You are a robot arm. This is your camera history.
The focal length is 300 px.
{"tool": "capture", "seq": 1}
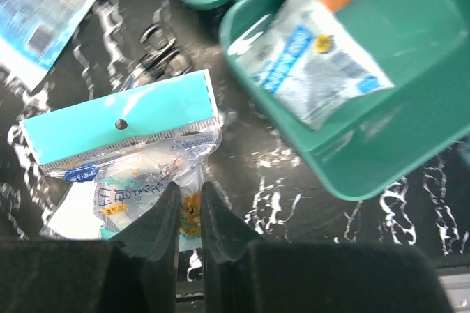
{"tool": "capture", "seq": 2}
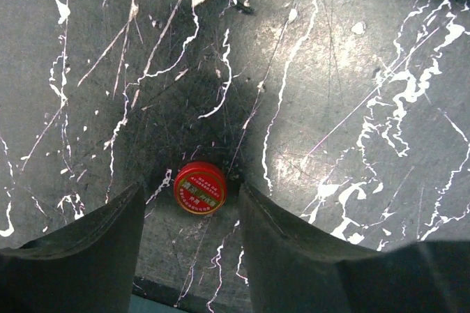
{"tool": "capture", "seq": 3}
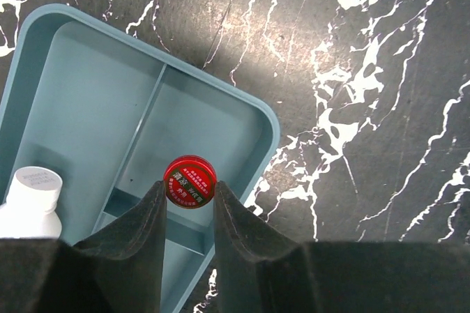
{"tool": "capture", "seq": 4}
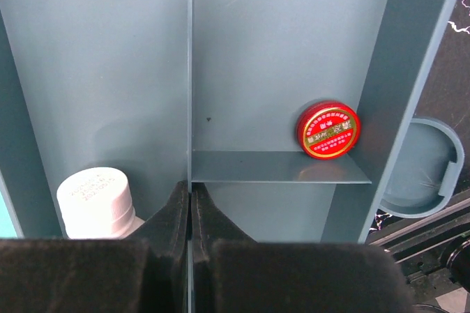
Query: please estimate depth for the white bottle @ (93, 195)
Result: Roughly 0.119 meters.
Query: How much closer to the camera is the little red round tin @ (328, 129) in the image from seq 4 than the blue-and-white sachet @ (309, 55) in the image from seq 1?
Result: 0.134 meters.
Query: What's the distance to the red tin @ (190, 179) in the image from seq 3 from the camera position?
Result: Roughly 0.143 meters.
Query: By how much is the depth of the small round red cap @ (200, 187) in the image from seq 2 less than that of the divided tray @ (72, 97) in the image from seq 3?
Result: 0.055 meters.
